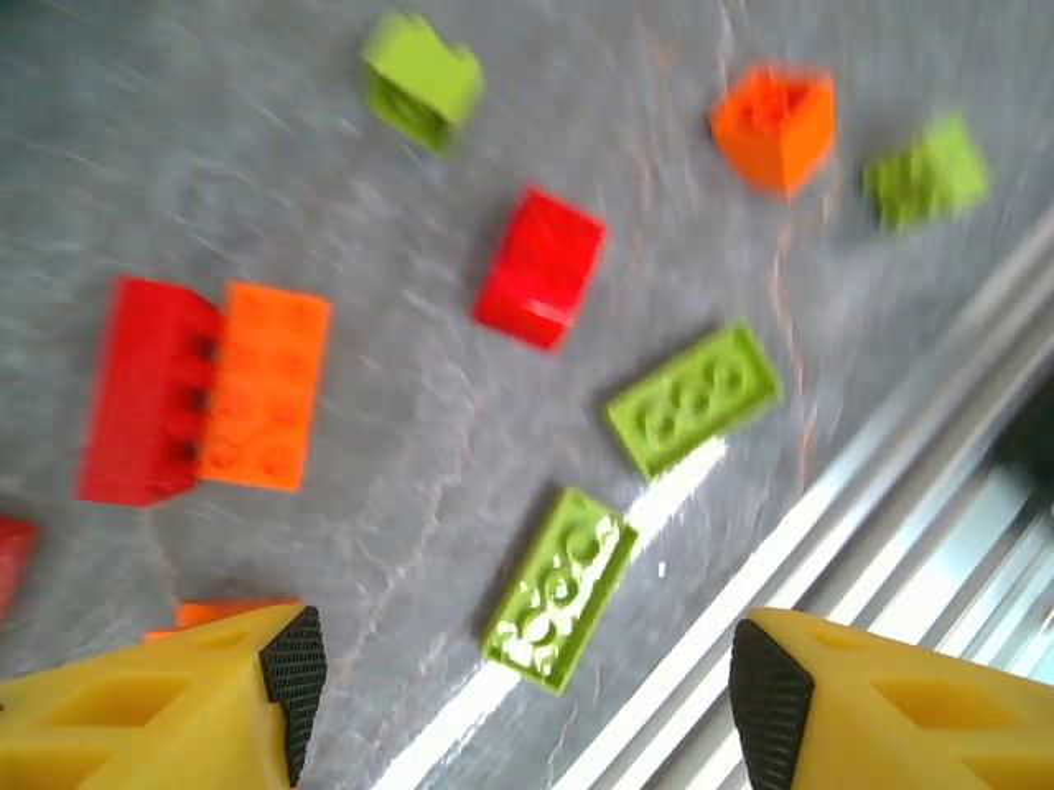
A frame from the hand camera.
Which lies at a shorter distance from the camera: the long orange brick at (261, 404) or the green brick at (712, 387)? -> long orange brick
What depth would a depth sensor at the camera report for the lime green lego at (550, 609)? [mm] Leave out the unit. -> 225
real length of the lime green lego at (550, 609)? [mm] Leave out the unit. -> 65
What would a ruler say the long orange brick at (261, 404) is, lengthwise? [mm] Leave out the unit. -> 63
